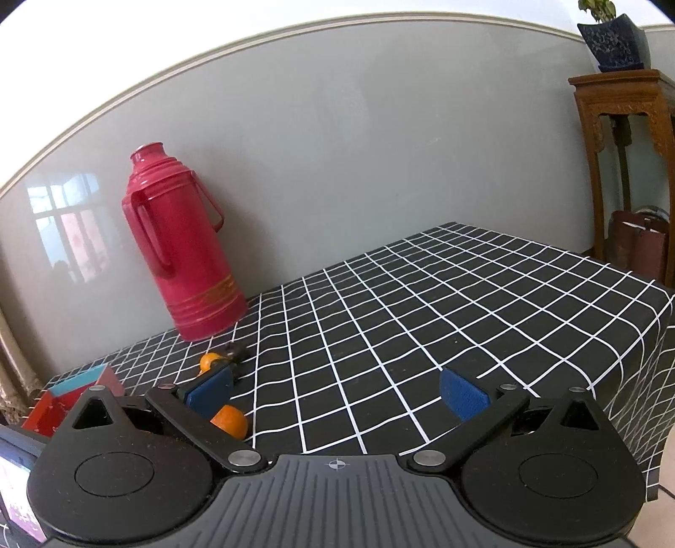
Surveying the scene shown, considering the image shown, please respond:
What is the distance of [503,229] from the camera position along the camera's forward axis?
0.733 meters

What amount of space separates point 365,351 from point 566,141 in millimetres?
939

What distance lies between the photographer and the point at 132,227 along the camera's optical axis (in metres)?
0.425

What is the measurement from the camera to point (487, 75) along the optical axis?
1.976 feet

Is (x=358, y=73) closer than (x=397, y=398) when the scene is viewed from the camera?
No

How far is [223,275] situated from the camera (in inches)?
21.09

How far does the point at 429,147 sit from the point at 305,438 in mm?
643

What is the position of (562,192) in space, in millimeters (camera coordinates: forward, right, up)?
(744, 700, 306)

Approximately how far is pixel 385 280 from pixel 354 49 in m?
0.518

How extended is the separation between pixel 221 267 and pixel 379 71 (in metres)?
0.534

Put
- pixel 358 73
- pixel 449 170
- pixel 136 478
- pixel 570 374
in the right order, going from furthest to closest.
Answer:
pixel 449 170, pixel 358 73, pixel 570 374, pixel 136 478

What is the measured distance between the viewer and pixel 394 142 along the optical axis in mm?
623

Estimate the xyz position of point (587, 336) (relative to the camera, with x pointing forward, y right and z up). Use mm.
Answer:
(226, 241, -42)

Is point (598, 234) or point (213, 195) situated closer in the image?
point (213, 195)

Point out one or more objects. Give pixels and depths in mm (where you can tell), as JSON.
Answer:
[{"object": "checked tablecloth", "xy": [422, 320], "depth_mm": 367}, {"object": "wooden stand", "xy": [625, 168]}, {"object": "orange", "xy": [230, 419], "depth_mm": 258}]

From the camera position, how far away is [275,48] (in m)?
0.513

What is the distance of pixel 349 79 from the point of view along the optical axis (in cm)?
56.3

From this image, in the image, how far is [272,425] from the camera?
0.277 m
